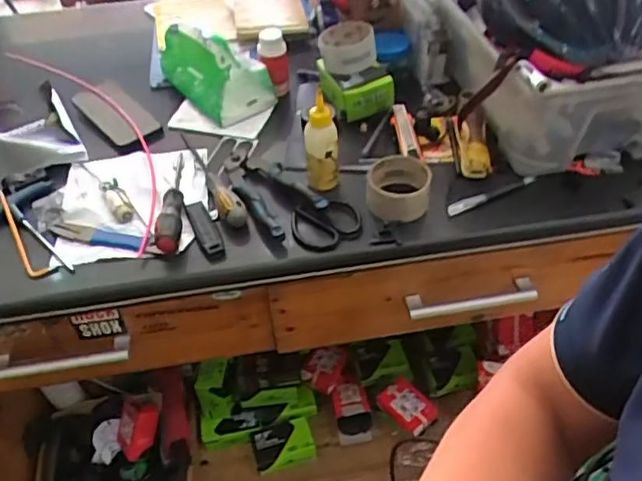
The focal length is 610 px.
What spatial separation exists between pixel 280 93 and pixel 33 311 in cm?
50.5

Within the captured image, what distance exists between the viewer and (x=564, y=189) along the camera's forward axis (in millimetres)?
846

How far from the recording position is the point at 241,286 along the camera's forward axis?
76.7cm

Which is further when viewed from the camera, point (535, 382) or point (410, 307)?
point (410, 307)

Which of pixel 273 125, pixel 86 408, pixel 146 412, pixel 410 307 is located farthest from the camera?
pixel 86 408

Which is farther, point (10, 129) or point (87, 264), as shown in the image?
point (10, 129)

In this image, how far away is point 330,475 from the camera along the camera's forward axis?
4.422 ft

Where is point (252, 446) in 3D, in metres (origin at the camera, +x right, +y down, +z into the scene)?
(-0.150, 0.453, 1.338)

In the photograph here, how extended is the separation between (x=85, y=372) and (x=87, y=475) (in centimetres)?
60.1

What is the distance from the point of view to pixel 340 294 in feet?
2.771

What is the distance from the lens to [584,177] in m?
0.855

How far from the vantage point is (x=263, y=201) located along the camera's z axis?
0.794 meters

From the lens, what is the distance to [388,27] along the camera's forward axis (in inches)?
40.50

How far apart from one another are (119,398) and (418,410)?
2.175 ft

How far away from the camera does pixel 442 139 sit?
0.933 m

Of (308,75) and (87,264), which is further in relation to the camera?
(308,75)

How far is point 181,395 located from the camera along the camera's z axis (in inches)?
48.60

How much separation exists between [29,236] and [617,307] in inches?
27.48

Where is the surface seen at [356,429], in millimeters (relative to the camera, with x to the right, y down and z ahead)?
(81, 433, 1394)

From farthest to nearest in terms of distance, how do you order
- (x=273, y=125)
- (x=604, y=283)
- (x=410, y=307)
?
(x=273, y=125)
(x=410, y=307)
(x=604, y=283)

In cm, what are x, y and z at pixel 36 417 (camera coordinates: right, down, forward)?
(-59.6, 37.1, 127.3)

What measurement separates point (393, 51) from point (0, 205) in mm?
642

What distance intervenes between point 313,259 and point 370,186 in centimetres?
11.8
